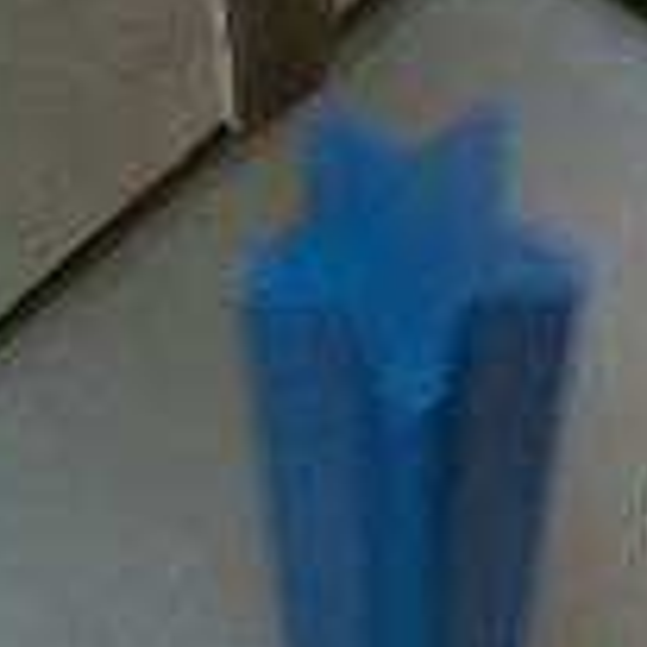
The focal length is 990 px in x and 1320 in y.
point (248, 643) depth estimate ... 21 centimeters
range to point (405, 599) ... 14 centimeters
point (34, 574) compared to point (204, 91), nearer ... Point (34, 574)
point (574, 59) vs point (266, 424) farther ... Point (574, 59)
